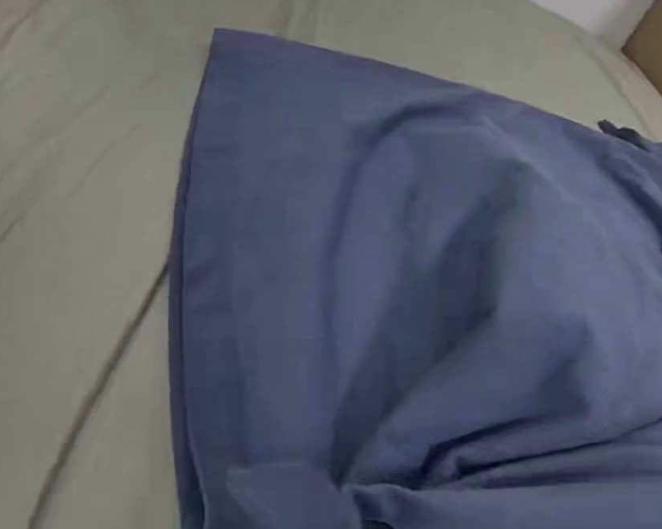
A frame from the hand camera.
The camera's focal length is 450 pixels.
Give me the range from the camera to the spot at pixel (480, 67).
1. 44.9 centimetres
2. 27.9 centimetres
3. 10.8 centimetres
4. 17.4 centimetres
1. 44.9 centimetres
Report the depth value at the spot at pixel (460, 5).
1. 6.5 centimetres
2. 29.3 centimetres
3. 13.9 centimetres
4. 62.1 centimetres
4. 62.1 centimetres
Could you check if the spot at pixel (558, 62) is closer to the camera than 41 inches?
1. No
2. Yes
2. Yes
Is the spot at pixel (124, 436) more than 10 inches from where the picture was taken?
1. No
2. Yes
1. No
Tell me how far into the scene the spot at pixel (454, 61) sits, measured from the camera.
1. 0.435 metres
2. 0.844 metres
1. 0.435 metres
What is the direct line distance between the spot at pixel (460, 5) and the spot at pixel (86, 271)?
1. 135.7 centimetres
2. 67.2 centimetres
2. 67.2 centimetres
